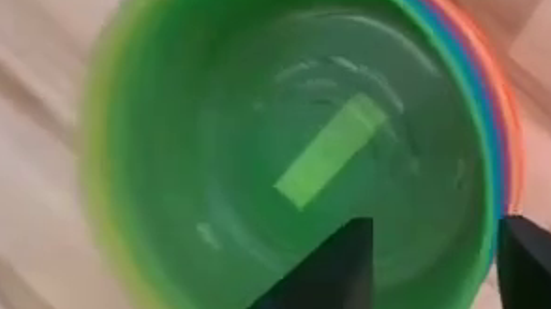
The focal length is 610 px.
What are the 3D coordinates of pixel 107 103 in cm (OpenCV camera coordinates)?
(-4.5, -1.4, 17.9)

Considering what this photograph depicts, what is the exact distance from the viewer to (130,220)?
187 mm

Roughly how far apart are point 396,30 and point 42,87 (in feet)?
0.657

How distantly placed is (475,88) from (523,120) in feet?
0.263

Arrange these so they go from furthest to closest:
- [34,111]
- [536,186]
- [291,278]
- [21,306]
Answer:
[21,306] > [34,111] > [536,186] > [291,278]

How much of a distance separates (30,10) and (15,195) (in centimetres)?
9.7

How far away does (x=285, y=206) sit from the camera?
0.202 meters

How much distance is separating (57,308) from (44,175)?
0.236 feet

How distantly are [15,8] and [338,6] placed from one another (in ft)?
0.652

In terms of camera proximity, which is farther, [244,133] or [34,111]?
[34,111]

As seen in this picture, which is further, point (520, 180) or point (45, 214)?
point (45, 214)

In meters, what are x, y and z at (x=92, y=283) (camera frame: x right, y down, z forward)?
(-0.089, 0.065, 0.326)

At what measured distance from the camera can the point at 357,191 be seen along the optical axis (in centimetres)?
19.7

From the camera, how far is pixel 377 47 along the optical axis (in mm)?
186

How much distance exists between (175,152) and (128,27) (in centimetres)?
4.2

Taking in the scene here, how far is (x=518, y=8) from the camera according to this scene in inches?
7.61

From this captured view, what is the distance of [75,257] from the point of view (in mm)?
329

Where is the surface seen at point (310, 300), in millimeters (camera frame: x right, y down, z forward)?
(4, 17, 73)

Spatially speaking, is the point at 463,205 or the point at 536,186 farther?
the point at 536,186

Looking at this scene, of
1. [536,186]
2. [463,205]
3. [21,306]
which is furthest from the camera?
[21,306]

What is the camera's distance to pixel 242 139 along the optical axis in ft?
0.654

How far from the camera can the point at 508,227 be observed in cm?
9.5

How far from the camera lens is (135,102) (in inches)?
7.16
